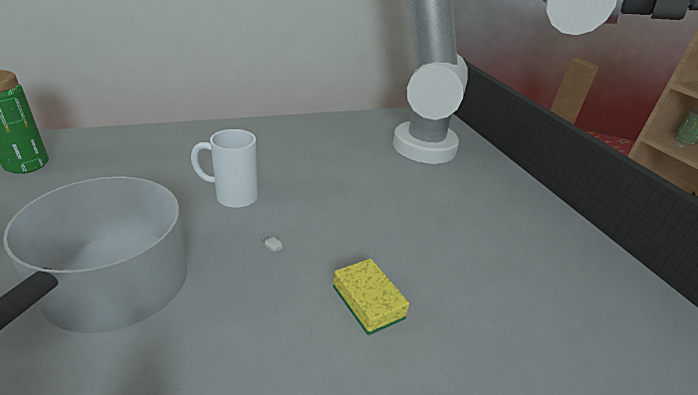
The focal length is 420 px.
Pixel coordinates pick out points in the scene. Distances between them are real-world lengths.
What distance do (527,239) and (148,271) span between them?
539mm

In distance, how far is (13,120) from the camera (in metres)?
0.638

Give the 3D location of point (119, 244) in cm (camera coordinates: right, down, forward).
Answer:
(-30.7, 6.3, 56.9)

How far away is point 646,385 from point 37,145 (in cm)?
90.5

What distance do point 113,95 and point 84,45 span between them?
0.106 meters

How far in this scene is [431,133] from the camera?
0.824m

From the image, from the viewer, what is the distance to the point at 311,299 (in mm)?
525

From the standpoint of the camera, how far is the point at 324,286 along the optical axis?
1.792 ft

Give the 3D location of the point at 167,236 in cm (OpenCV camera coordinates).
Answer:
(-19.7, 4.3, 46.2)

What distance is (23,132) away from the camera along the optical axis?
0.655 m

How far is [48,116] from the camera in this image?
2.895 feet

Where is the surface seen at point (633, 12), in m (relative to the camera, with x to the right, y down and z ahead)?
(0.451, -0.292, 0.679)

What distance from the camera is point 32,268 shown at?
0.404m

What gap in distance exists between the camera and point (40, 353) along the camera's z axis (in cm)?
43.4

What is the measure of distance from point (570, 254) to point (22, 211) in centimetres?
72.4

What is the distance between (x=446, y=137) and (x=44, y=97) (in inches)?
31.97

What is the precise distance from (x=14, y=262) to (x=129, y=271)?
10.6 centimetres

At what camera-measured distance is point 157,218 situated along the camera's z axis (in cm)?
56.6
